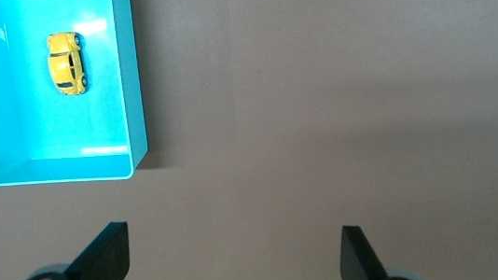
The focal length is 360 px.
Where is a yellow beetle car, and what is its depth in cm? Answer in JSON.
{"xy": [65, 65], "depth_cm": 57.6}
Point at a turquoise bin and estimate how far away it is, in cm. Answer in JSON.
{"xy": [36, 133], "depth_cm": 63.8}
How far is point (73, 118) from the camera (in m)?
0.632
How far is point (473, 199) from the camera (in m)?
0.648
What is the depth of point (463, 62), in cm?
60.6
